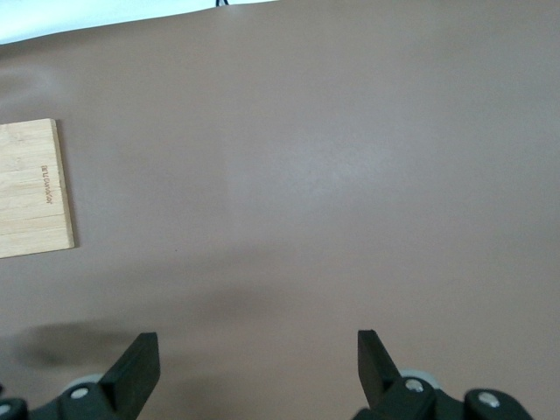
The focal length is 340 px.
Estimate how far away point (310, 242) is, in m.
0.621
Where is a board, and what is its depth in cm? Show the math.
Position in the image: (36, 225)
Edges: (20, 123), (37, 252)
Apparent span = √((37 - 20)² + (252 - 123)²) = 130 px
Real span ≈ 23.4 cm
Distance from the camera = focal length × real span / apparent span = 340 × 23.4 / 130 = 61.2 cm
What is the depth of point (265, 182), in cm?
61.8
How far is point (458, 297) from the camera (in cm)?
62.3
